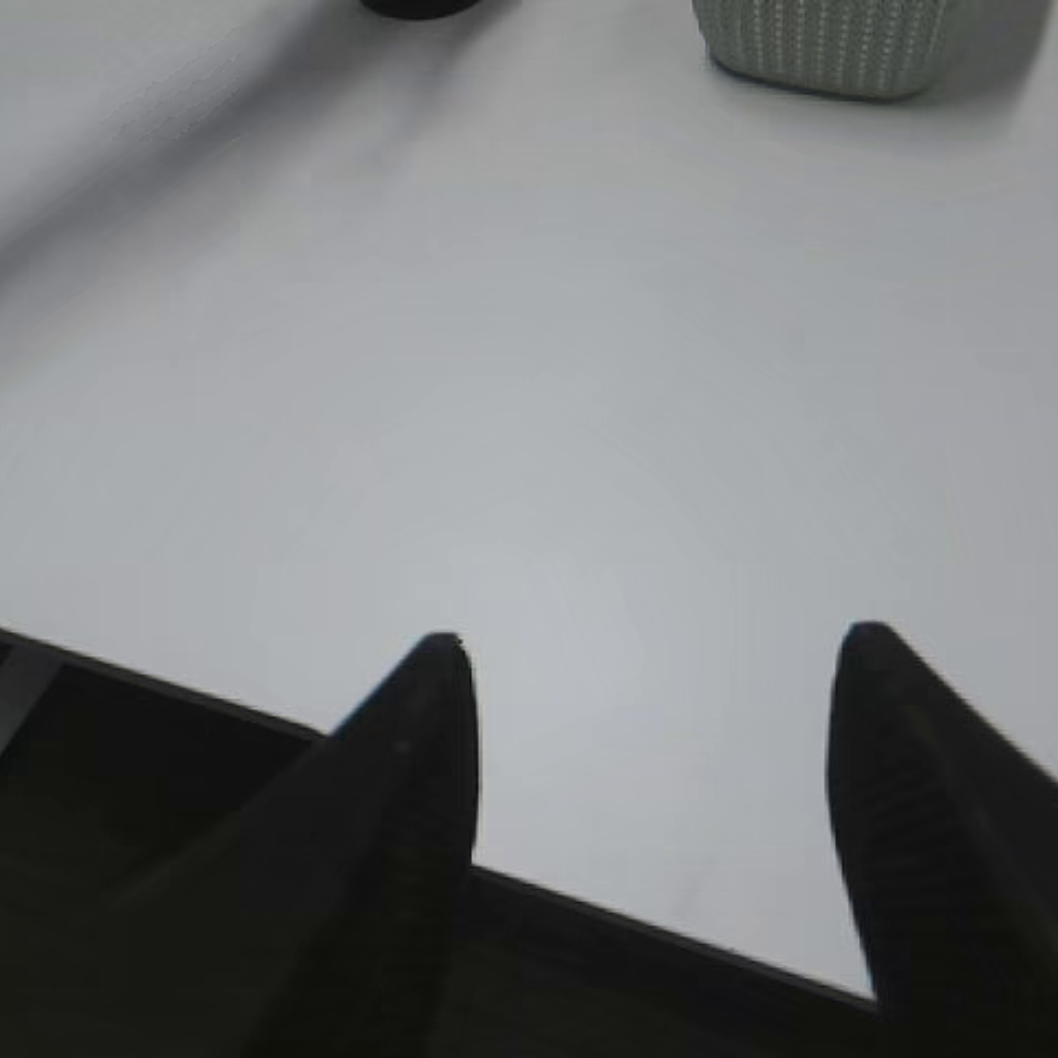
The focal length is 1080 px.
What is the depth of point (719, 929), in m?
0.315
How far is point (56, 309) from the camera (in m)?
0.462
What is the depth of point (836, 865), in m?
0.324
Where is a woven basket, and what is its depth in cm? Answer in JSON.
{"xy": [871, 49], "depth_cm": 49.3}
